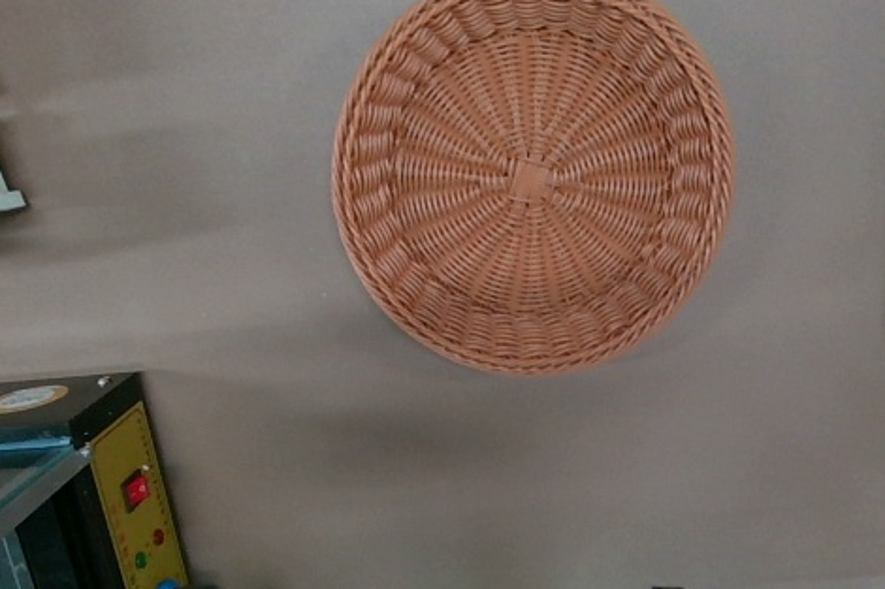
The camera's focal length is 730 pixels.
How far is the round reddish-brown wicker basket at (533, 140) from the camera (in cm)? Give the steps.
Actual span ≈ 28.9 cm
Opposite edges: (334, 168), (731, 168)
Apparent span = 731 - 334 = 397 px
Distance = focal length · actual span / apparent span = 730 · 28.9 / 397 = 53.1 cm
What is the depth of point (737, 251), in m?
0.606
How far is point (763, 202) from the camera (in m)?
0.593
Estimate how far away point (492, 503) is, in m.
0.677
